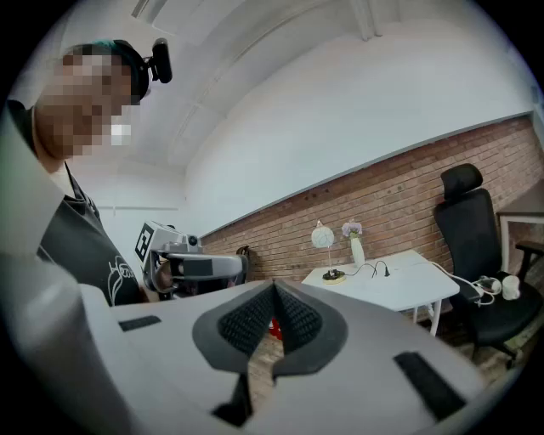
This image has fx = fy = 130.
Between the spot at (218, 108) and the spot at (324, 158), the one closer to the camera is the spot at (324, 158).
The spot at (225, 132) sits 1.7 meters from the camera.
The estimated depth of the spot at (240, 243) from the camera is 1.7 meters.
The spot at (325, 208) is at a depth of 1.0 meters.
